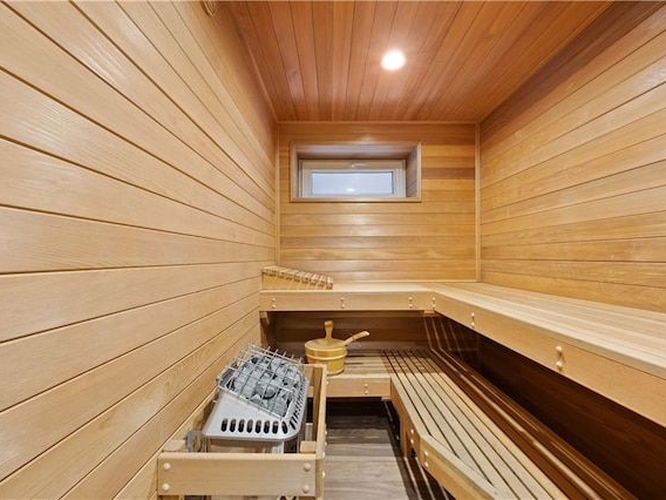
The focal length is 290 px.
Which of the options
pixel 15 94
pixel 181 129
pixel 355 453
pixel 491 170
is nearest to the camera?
pixel 15 94

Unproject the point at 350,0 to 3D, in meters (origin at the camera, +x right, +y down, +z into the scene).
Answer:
(0.07, -1.07, 1.25)

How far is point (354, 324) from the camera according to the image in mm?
2381

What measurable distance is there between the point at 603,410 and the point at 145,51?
7.23ft

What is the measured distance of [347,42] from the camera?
59.1 inches

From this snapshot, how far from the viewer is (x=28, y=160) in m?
0.45

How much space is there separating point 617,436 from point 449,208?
5.41 feet

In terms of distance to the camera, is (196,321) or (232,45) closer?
(196,321)

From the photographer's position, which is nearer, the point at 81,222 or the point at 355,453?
the point at 81,222

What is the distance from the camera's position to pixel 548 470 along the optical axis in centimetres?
108

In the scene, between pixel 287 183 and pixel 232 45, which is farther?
pixel 287 183

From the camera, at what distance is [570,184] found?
4.88ft

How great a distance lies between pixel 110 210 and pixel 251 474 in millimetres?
739

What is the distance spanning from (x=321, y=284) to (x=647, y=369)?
146 cm

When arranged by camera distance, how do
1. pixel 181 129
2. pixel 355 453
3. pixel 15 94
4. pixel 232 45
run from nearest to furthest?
pixel 15 94
pixel 181 129
pixel 232 45
pixel 355 453

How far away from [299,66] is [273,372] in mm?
1647

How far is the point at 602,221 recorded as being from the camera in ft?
4.32

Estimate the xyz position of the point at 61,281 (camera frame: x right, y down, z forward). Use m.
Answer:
(-0.46, 0.05, 0.50)

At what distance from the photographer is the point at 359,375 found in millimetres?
1876

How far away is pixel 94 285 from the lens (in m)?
0.56

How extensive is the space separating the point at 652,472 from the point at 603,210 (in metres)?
1.06

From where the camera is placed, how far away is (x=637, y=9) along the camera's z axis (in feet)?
3.86

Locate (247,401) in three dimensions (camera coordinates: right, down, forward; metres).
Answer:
(-0.28, 0.49, 0.95)
